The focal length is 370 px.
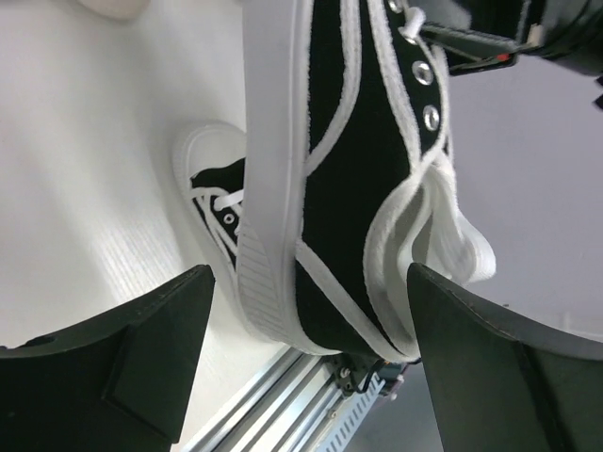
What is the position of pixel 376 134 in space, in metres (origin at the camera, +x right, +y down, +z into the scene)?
(0.024, -0.032, 0.127)

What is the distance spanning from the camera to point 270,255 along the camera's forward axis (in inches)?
6.04

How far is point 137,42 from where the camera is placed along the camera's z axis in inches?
14.59

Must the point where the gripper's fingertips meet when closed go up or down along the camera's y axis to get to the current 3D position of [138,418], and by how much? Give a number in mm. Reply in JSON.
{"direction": "down", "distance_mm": 26}

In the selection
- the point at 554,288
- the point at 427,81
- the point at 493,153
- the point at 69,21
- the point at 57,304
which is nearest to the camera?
the point at 427,81

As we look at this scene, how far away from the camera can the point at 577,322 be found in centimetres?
63.4

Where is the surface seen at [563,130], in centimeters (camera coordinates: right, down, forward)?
(39.2, -14.6, 55.3)

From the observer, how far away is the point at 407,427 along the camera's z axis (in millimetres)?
587

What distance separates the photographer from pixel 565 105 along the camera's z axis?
539mm

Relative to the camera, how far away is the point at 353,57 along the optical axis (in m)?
0.128

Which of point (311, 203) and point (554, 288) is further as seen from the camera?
point (554, 288)

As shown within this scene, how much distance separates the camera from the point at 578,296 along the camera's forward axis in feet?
2.138

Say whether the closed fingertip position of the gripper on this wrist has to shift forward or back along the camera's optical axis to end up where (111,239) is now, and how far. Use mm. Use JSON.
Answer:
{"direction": "forward", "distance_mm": 177}

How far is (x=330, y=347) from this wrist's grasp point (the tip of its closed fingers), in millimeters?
41

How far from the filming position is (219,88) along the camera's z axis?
43.2cm

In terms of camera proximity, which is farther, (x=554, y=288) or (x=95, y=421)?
(x=554, y=288)

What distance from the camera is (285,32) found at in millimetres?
130

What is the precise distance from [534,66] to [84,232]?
62.6 cm

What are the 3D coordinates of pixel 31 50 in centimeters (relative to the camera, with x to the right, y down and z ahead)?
(-23.0, -14.8, 30.5)

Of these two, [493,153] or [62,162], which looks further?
[493,153]

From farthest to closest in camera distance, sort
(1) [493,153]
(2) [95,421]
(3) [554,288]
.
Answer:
1. (3) [554,288]
2. (1) [493,153]
3. (2) [95,421]

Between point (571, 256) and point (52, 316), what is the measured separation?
739 millimetres

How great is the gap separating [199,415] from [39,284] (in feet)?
0.616

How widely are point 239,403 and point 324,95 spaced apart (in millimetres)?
357

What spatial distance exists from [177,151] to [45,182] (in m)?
0.112

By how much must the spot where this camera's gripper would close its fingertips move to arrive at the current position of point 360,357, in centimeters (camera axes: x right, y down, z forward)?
(7.4, 16.3, 36.2)

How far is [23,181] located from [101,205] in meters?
0.058
